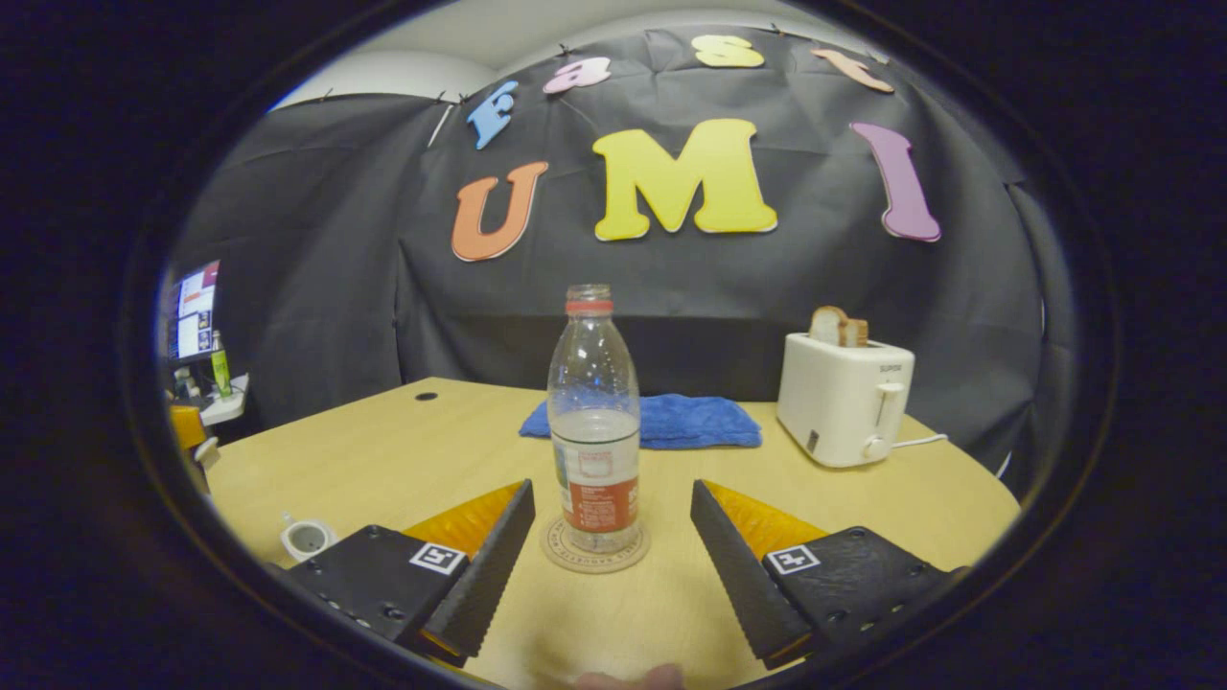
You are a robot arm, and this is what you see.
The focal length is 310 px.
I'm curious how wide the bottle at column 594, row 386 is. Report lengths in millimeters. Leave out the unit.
51
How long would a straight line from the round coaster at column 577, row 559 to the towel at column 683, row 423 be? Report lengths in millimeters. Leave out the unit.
274
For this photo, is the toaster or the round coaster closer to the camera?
round coaster
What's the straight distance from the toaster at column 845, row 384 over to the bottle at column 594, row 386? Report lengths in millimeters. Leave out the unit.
268
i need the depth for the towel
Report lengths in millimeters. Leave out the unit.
416
